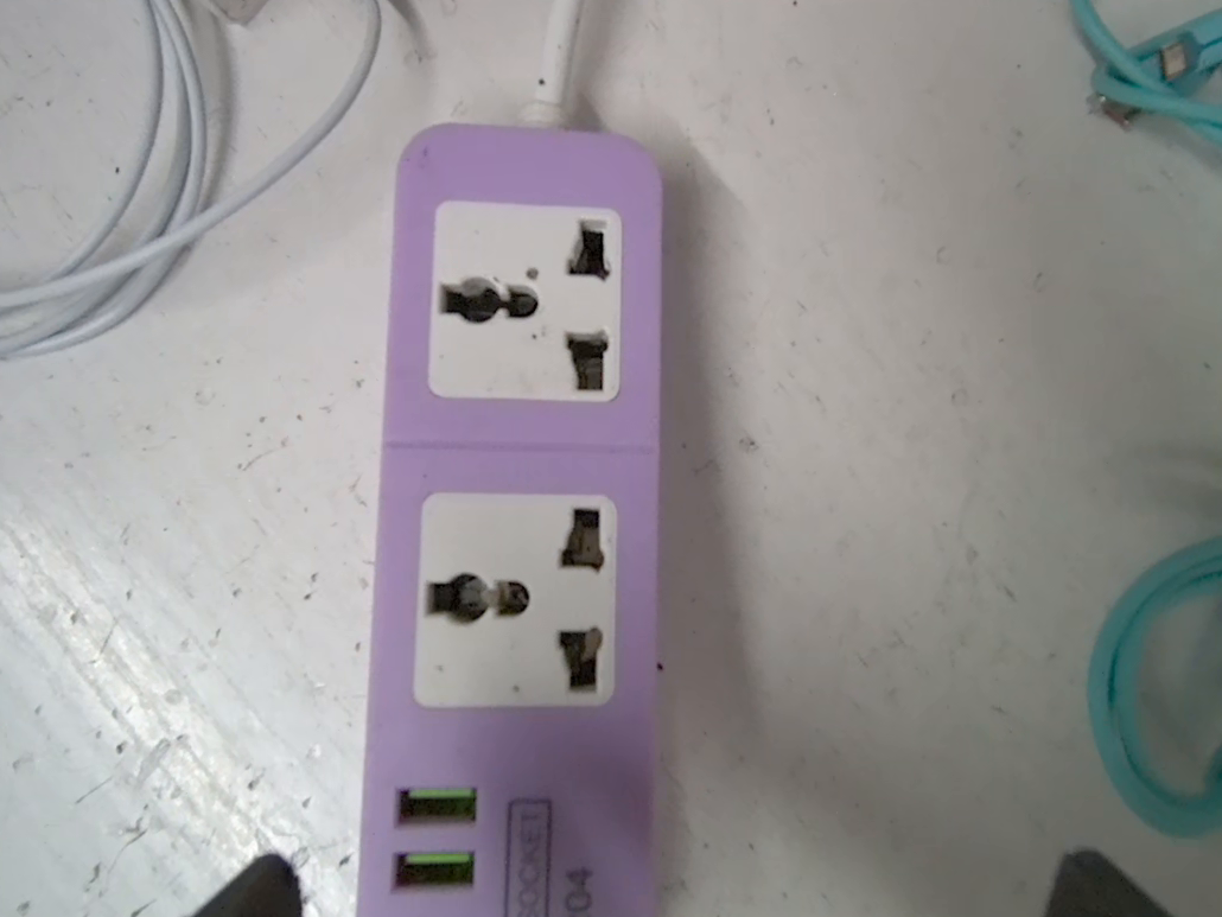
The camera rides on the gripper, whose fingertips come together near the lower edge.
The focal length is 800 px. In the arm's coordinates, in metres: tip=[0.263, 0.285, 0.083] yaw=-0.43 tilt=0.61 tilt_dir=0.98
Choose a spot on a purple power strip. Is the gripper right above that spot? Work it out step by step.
Purple power strip: pixel (508, 796)
Spot straight below the gripper: (646, 787)
Gap right in the image ≈ -0.023 m
Gap up in the image ≈ -0.001 m
Image right, in the arm's axes = (cos(yaw), sin(yaw)) = (cos(-0.43), sin(-0.43)) = (0.909, -0.417)
Image up, in the arm's axes = (-sin(yaw), cos(yaw)) = (0.417, 0.909)
Move = gap right × image right + gap up × image up = -0.023 × (0.909, -0.417) + (-0.001) × (0.417, 0.909) = (-0.021, 0.009) m
Goal = tip + move = (0.263, 0.285) + (-0.021, 0.009) = (0.242, 0.294) m
Distance to move = √((-0.021)² + 0.009²) = 0.023 m
Lined up (within 0.02 m)? 0.023 ≥ 0.02, so no
